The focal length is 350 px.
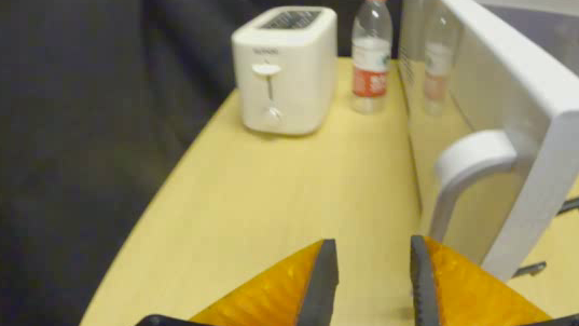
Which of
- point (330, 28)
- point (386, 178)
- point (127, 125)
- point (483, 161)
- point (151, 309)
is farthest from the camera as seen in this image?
point (127, 125)

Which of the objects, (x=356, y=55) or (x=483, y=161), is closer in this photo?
(x=483, y=161)

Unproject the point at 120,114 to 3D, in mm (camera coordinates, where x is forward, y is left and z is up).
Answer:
(781, 427, 109)

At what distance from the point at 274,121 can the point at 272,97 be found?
44mm

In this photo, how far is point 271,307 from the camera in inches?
4.08

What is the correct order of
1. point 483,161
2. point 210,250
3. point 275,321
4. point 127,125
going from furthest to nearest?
point 127,125
point 210,250
point 483,161
point 275,321

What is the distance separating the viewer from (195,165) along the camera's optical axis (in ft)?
1.67

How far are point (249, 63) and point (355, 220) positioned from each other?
286 mm

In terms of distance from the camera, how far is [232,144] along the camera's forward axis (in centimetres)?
54.8

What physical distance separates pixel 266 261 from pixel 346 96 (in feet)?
1.37

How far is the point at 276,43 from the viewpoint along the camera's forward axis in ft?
1.49

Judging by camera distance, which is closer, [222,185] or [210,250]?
[210,250]

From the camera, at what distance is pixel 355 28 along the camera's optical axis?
0.53 metres

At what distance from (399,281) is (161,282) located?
250 mm

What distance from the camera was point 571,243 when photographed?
31.0 cm

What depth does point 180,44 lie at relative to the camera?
827 millimetres

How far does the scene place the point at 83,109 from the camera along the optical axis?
0.67 m

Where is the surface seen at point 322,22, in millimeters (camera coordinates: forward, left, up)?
(527, -48, 263)

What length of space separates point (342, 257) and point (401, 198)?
127 mm

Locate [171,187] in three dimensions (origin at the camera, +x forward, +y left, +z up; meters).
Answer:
(0.468, 0.166, -0.044)

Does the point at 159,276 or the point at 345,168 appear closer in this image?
the point at 159,276

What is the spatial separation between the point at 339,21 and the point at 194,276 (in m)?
0.68

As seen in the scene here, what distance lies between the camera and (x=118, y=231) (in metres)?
0.84
